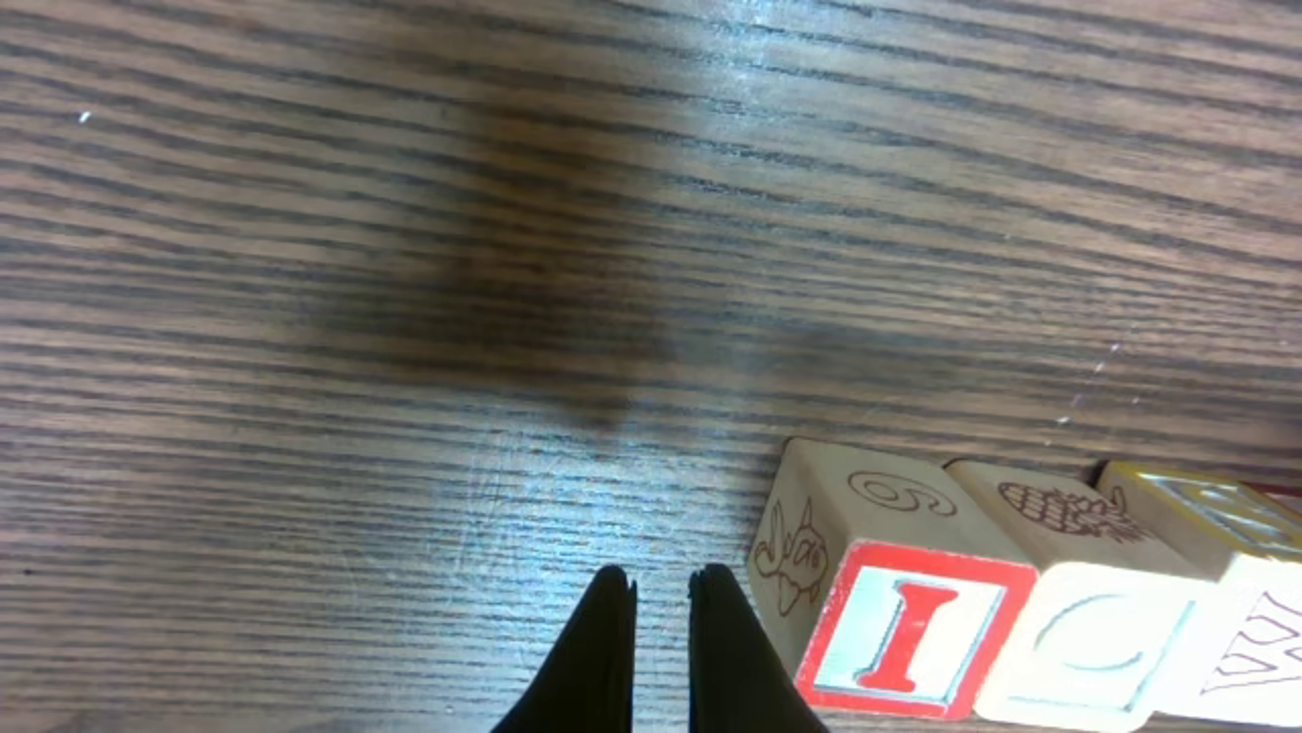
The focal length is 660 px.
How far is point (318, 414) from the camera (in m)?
0.11
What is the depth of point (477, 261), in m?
0.10
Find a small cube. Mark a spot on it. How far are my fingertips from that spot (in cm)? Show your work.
Where the fingertips would meet: at (646, 602), depth ≈ 9.5 cm
Small cube: at (892, 579), depth ≈ 9.1 cm
Ahead = object depth - fingertip depth = 9.1 - 9.5 = -0.4 cm
Right of the fingertips ≈ 3.4 cm
Down from the fingertips ≈ -0.5 cm
Straight-line distance = √(ahead² + right² + down²) = √((-0.4)² + 3.4² + (-0.5)²) = 3.5 cm
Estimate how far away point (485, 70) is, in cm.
9.2
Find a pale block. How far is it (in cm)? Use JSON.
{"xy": [1079, 679], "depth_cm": 10.0}
